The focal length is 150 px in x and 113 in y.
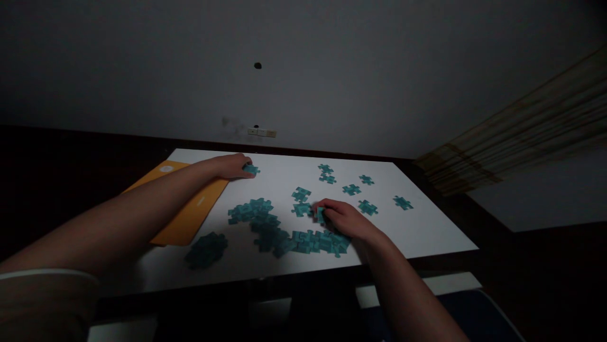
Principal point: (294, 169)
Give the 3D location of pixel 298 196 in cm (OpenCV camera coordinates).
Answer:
(1.2, 10.7, 43.1)

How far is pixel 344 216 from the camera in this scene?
31.0 centimetres

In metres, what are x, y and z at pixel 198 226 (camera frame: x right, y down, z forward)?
(-0.203, 0.162, 0.310)

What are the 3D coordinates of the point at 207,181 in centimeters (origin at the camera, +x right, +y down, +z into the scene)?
(-19.7, 3.8, 33.5)

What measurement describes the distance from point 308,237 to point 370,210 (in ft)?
0.749

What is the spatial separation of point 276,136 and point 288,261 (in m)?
1.291

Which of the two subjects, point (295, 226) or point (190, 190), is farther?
point (295, 226)

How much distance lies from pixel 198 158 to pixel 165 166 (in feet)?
0.397

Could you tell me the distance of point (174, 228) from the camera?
11.14 inches

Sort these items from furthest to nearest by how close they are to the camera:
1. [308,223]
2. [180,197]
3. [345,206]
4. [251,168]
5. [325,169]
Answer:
[325,169]
[251,168]
[308,223]
[345,206]
[180,197]

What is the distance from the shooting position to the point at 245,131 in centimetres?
131.3

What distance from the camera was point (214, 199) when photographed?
1.181ft

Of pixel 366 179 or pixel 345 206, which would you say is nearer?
pixel 345 206

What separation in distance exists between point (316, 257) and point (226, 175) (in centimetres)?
31.9

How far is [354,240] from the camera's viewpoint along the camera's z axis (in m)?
0.352

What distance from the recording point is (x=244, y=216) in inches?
13.79

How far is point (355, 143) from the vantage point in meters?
1.731

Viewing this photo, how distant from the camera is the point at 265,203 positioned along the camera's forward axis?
38.9 cm

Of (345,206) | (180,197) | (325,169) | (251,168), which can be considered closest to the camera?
(180,197)

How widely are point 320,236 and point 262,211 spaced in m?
0.161

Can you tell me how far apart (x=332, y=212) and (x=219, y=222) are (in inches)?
10.04

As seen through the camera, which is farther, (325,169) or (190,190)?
(325,169)

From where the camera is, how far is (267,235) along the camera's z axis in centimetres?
32.8
